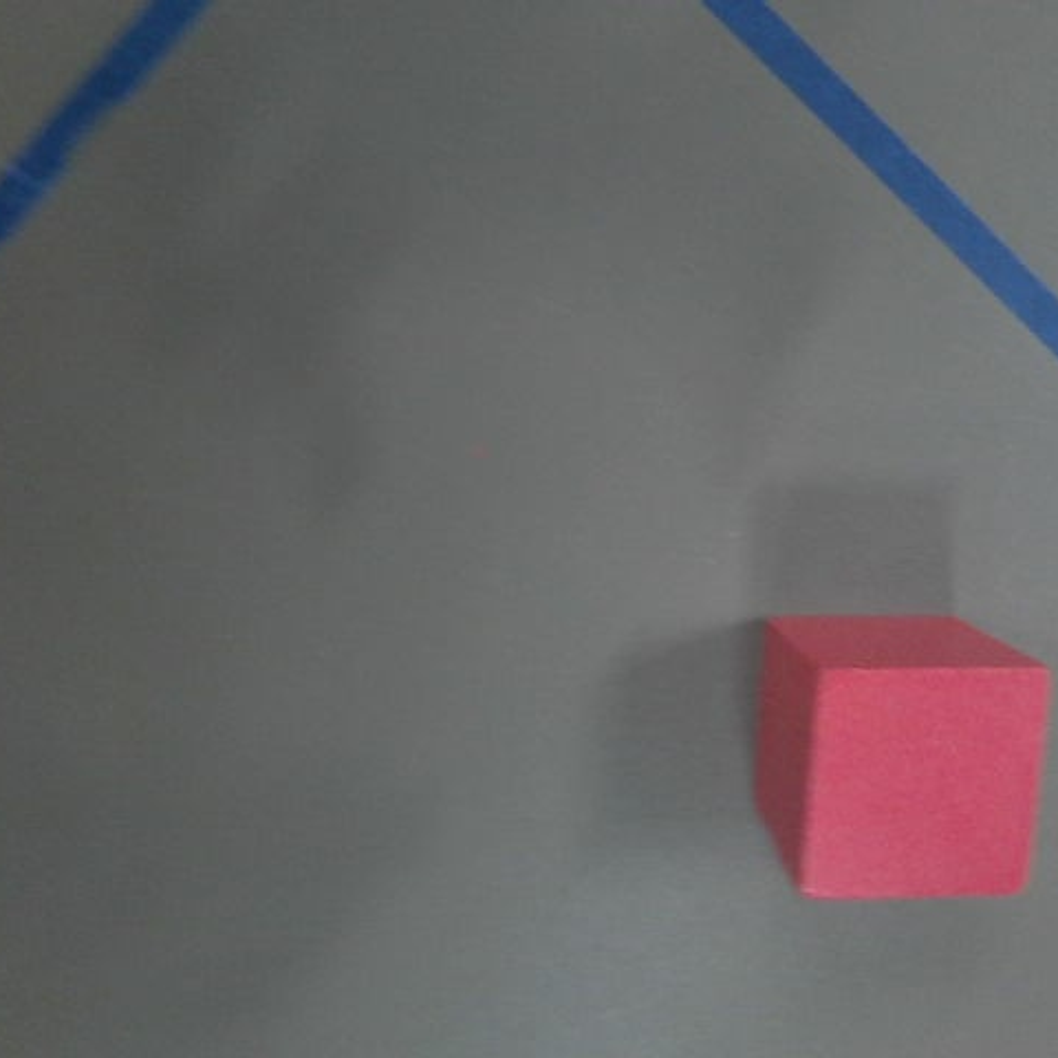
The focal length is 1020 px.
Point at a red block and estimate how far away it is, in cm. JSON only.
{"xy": [902, 726], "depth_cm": 19.7}
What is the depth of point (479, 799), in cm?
24.5
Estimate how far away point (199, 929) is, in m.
0.24
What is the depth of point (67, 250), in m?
0.22
